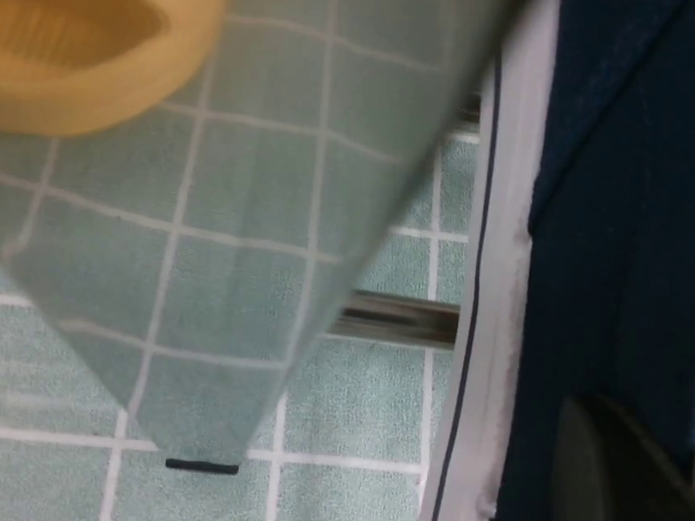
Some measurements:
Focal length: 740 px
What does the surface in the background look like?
Pale green with white grid lines
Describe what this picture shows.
A close view of dark blue fabric beside a white strip, with metal bars, a rounded yellow object and a see-through pointed piece over a pale green surface with white grid lines.
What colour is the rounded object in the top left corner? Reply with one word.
Yellow
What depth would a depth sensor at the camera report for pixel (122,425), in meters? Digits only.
0.225
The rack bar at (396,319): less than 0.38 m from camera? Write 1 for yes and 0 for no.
1
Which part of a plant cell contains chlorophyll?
The chloroplasts
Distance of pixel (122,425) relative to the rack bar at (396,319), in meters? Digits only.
0.094
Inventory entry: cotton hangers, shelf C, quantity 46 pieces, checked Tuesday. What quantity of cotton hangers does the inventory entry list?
The entry lists 46 pieces.
